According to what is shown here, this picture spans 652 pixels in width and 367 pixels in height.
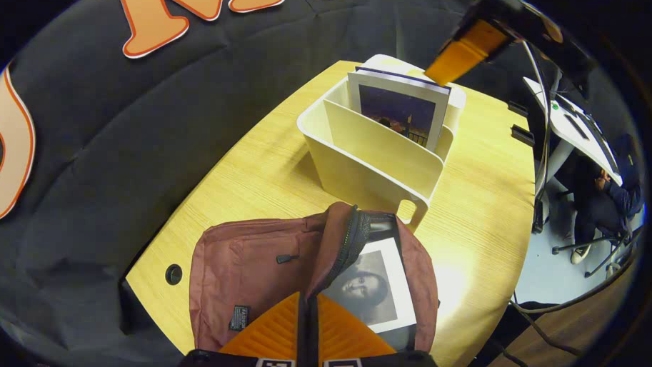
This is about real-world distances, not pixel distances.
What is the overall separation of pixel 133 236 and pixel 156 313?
0.662ft

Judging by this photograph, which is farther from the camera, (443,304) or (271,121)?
(271,121)

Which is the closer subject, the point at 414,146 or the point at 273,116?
the point at 414,146

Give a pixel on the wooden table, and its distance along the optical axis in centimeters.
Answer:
[244, 181], 48.6 centimeters

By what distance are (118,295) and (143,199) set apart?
11.44 inches

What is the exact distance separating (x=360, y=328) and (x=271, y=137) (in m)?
0.539

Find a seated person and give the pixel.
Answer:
(601, 195)

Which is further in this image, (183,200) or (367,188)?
(183,200)

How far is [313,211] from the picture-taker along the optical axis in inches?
16.97

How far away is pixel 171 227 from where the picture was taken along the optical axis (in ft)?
1.403

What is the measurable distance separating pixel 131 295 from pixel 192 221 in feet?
0.960

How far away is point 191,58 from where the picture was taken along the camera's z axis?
0.303m

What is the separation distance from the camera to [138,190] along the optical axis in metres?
0.328

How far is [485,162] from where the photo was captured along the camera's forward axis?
45.3 cm

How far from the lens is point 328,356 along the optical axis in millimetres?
69

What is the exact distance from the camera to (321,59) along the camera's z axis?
2.274ft

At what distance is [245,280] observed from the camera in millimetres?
313

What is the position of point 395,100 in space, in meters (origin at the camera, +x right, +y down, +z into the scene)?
(0.107, -0.144, 0.316)

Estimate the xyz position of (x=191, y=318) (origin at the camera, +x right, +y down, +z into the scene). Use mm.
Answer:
(-210, 240, 256)
